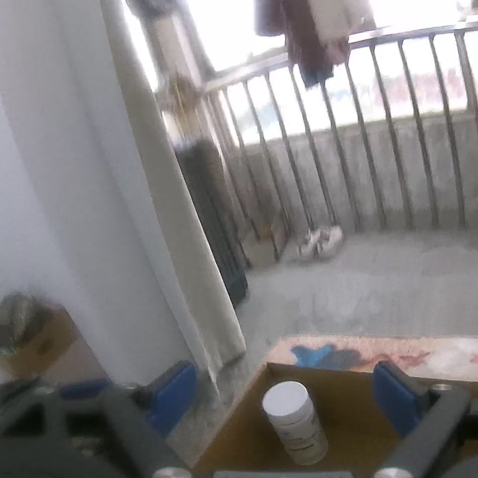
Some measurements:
Find the depth of the white jar seen at 289,410. Roughly is fine. 41 centimetres.
How wide does the hand have to open to take the white jar seen at 289,410? Roughly is fine. 5 centimetres.
